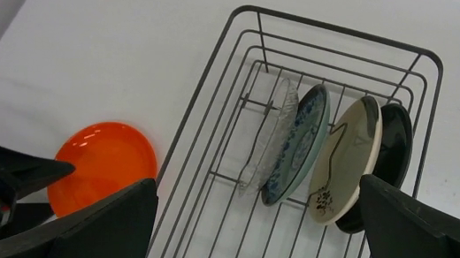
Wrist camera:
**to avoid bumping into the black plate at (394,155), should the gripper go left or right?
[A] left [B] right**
[A] left

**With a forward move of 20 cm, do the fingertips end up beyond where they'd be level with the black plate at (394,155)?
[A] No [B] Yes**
[B] Yes

